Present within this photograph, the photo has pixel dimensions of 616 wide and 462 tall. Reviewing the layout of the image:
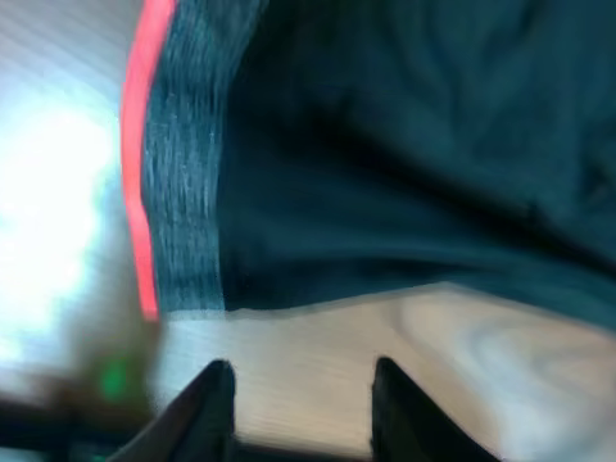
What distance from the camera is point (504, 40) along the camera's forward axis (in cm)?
23.3

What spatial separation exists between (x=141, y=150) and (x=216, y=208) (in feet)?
0.163

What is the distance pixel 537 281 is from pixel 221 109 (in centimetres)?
27.9

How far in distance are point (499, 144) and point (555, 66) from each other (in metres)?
0.053

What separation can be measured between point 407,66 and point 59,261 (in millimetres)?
214

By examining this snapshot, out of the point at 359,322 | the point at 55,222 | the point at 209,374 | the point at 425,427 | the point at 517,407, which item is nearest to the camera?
the point at 425,427

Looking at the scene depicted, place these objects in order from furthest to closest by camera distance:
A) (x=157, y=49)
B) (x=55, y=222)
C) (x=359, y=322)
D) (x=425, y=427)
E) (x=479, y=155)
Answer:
1. (x=359, y=322)
2. (x=479, y=155)
3. (x=55, y=222)
4. (x=157, y=49)
5. (x=425, y=427)

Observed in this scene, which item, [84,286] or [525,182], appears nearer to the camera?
[84,286]

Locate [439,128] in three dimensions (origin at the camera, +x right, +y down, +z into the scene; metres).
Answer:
(0.077, -0.060, 0.247)

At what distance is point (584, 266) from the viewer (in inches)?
13.47

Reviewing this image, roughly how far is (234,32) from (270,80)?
1.09 inches

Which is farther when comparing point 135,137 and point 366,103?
point 366,103

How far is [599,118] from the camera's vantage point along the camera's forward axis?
0.279m

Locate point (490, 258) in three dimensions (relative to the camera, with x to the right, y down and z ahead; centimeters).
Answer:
(13.3, 2.0, 30.8)

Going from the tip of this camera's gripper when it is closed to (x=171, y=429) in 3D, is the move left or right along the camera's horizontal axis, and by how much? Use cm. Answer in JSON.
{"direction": "left", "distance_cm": 1.7}

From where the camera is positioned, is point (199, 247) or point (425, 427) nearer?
point (425, 427)

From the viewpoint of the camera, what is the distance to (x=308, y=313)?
286 millimetres

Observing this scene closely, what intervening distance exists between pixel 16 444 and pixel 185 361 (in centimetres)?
11.5

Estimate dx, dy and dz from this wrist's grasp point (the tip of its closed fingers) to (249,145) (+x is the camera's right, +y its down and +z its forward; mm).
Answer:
(-27, -79, 126)

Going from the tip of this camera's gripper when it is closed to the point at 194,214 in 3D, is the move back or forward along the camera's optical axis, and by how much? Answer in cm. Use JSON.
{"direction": "forward", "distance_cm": 13.3}

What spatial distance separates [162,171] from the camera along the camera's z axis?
0.212 metres

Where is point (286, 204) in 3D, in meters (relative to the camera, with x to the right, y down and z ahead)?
(-0.012, -0.015, 0.242)

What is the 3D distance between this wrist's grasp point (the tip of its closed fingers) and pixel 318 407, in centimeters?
26.5

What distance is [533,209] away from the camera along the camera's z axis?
29.7 cm

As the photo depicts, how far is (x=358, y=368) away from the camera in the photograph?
0.327 metres

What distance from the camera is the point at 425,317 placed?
32.0 centimetres

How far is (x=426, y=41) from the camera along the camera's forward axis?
0.220 m
